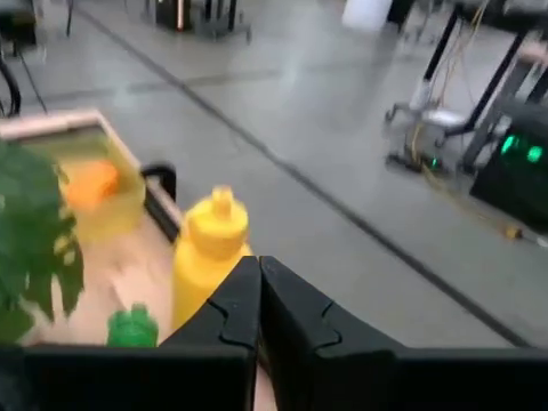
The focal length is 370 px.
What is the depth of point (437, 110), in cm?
306.6
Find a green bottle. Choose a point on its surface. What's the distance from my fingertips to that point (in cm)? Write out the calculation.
Where the fingertips would meet: pixel (258, 270), depth ~ 10.9 cm
Green bottle: pixel (133, 324), depth ~ 35.2 cm
Ahead = object depth - fingertip depth = 35.2 - 10.9 = 24.3 cm
Right of the fingertips ~ -9.5 cm
Down from the fingertips ~ 9.3 cm
Straight-line distance = sqrt(ahead**2 + right**2 + down**2) = sqrt(24.3**2 + (-9.5)**2 + 9.3**2) = 27.7 cm
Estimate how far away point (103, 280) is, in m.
0.46
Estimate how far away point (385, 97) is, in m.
3.72
